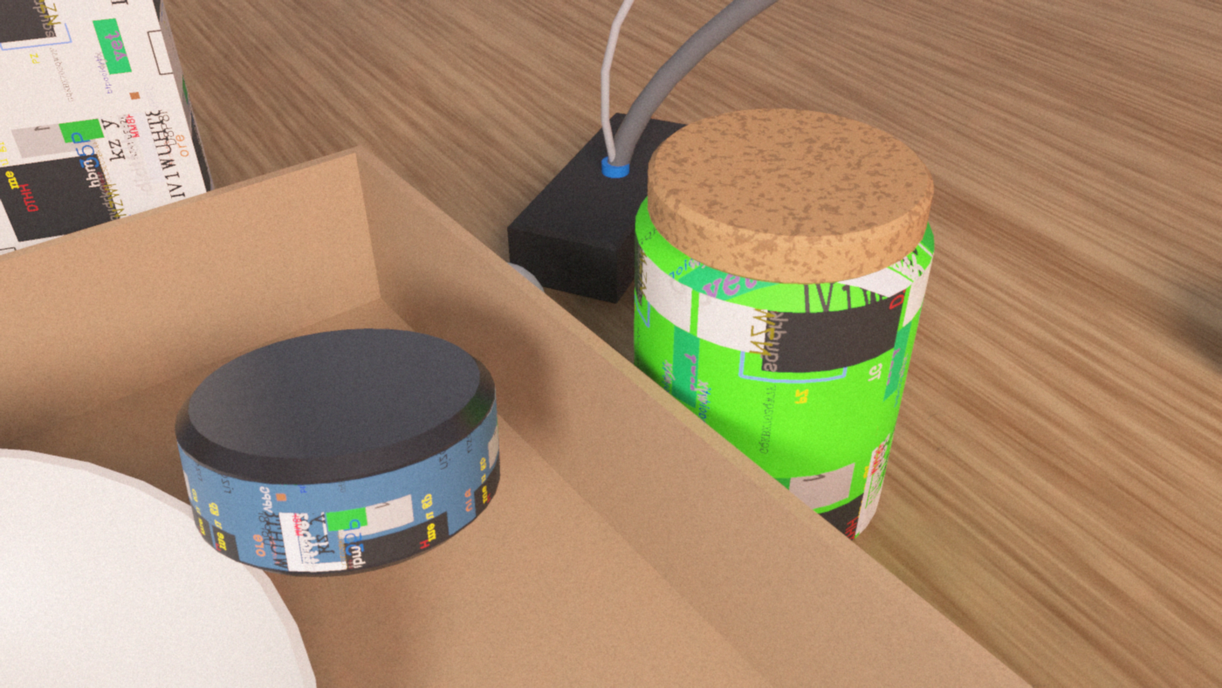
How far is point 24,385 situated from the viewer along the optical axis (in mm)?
378

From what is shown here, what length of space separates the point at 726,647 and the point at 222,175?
1.301 ft

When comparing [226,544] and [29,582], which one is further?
[29,582]

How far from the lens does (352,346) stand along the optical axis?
301 millimetres

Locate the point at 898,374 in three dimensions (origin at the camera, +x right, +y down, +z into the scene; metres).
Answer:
(0.086, 0.009, 0.303)

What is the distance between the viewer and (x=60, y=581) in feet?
0.938

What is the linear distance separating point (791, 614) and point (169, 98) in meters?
0.279

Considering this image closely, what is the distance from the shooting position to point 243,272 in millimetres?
410

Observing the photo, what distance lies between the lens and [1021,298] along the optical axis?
18.13 inches

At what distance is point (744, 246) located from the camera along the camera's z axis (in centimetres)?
26.5

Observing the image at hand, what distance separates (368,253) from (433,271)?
62 millimetres

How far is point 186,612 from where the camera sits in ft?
0.924

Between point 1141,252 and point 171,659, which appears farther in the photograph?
point 1141,252

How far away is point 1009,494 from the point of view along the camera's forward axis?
0.364 meters

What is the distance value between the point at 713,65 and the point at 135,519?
1.630ft

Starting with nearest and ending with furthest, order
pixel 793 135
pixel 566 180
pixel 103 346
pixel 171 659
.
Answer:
pixel 171 659
pixel 793 135
pixel 103 346
pixel 566 180

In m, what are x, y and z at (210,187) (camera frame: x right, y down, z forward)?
(-0.163, -0.064, 0.413)
